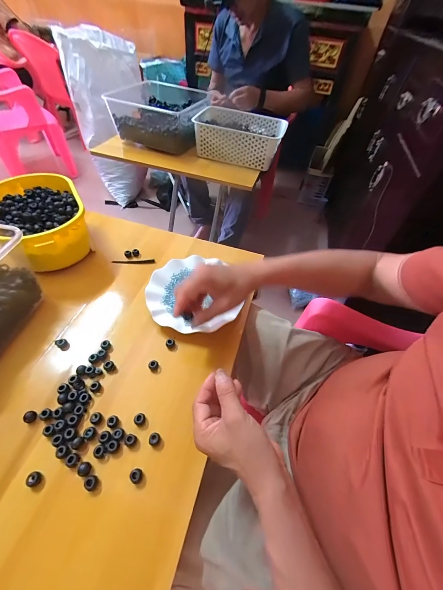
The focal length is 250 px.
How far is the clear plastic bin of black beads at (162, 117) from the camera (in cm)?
96.1
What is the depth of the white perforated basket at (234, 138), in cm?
91.0
